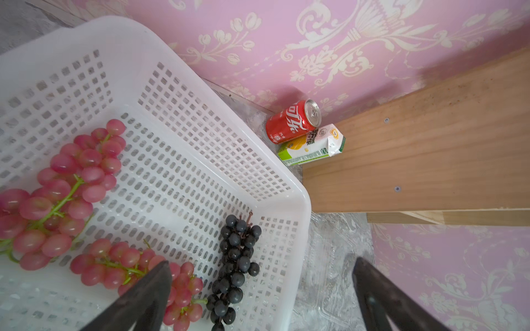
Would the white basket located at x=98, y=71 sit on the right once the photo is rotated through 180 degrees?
yes
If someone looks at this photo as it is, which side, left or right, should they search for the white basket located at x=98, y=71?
left
